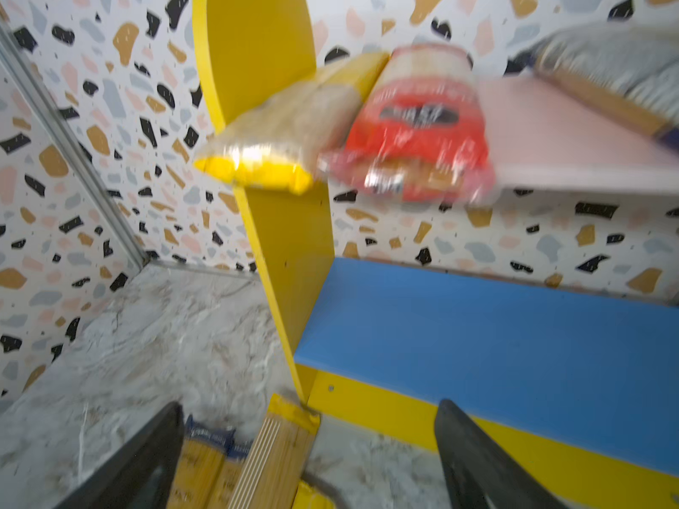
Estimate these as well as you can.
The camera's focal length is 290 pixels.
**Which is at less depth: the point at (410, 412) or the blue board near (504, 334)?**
The blue board near (504, 334) sits closer.

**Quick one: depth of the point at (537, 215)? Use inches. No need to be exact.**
Looks like 20 in.

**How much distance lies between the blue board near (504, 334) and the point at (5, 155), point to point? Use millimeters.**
It's about 929 mm.

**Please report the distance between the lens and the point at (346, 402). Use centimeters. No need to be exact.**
47 cm.

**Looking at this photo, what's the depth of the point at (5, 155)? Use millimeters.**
I'd estimate 502 mm.

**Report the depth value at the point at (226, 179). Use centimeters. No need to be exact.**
Around 17 cm.

